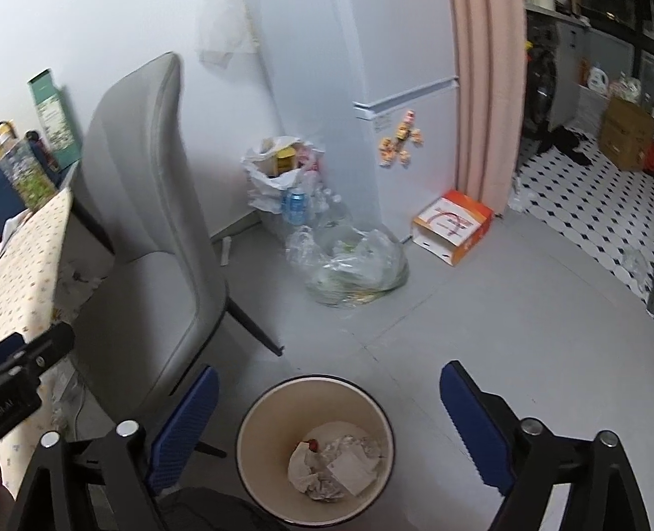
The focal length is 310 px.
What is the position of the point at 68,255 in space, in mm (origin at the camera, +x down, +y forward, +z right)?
(-54, 929, -1050)

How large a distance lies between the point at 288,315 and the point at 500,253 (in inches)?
32.93

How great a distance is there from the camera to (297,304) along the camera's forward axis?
3.578 ft

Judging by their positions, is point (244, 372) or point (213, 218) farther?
point (213, 218)

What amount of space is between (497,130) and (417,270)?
1.931 ft

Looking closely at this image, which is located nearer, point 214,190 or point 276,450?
point 276,450

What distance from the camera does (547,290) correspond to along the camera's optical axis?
908 millimetres

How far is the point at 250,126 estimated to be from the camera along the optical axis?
3.721ft

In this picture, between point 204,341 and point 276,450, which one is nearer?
point 276,450

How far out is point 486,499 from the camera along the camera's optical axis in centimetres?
54.6

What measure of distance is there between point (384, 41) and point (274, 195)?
620 mm

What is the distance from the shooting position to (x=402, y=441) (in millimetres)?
714

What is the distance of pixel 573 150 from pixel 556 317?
1.414 metres

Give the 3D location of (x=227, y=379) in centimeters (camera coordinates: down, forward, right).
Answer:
(37.5, 93.8, -33.0)

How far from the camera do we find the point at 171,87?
39.2 cm

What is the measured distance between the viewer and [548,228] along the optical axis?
1.088m

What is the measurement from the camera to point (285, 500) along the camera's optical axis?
40.8cm
